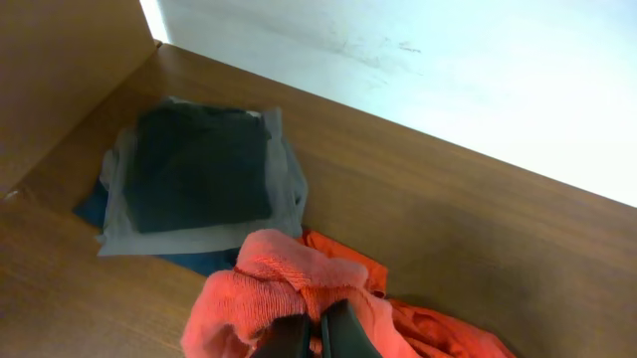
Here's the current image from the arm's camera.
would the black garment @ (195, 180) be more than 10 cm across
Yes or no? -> yes
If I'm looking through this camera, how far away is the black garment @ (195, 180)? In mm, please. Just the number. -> 439
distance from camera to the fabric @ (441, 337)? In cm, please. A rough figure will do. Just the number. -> 43
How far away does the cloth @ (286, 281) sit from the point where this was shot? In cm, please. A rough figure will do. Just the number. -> 9
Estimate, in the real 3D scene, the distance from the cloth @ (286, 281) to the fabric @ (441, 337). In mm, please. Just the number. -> 424
